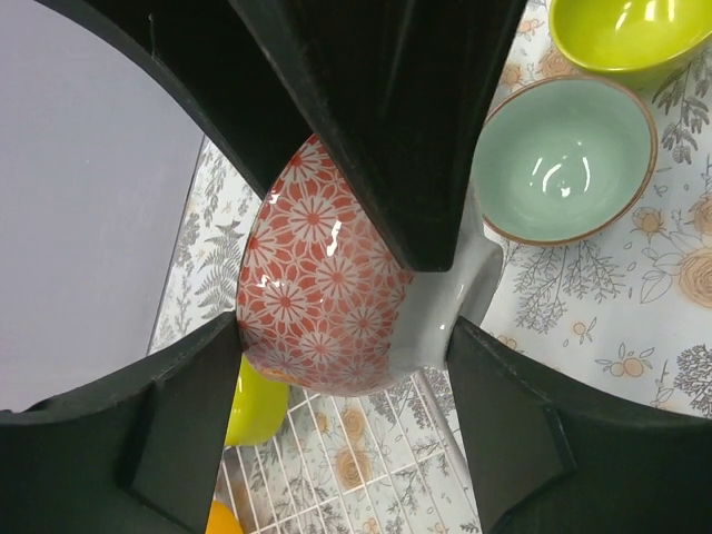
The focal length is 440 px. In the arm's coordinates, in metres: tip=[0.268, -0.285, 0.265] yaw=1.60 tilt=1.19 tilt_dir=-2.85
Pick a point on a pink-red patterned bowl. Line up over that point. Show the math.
Pink-red patterned bowl: pixel (337, 322)
Where the gripper would land: (343, 323)
Offset right in the picture ≈ 0.012 m
Offset up in the picture ≈ -0.002 m
Picture right, in the arm's axes = (cos(yaw), sin(yaw)) = (cos(1.60), sin(1.60)) = (-0.029, 1.000)
Picture up, in the arm's axes = (-sin(yaw), cos(yaw)) = (-1.000, -0.029)
Move = offset right × picture right + offset up × picture up = 0.012 × (-0.029, 1.000) + (-0.002) × (-1.000, -0.029) = (0.002, 0.012) m
New position = tip + move = (0.268, -0.285) + (0.002, 0.012) = (0.270, -0.273) m
Distance to move = √(0.002² + 0.012²) = 0.012 m
Lined up already (within 0.02 m)? 0.012 < 0.02, so yes
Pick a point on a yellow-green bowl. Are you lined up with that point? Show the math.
Yellow-green bowl: pixel (631, 41)
Where the gripper would land: (343, 323)
Offset right in the picture ≈ 0.108 m
Offset up in the picture ≈ 0.220 m
Picture right, in the arm's axes = (cos(yaw), sin(yaw)) = (cos(1.60), sin(1.60)) = (-0.029, 1.000)
Picture up, in the arm's axes = (-sin(yaw), cos(yaw)) = (-1.000, -0.029)
Move = offset right × picture right + offset up × picture up = 0.108 × (-0.029, 1.000) + 0.220 × (-1.000, -0.029) = (-0.223, 0.102) m
New position = tip + move = (0.268, -0.285) + (-0.223, 0.102) = (0.045, -0.183) m
Distance to move = √((-0.223)² + 0.102²) = 0.245 m
Lined up (within 0.02 m)? 0.245 ≥ 0.02, so no
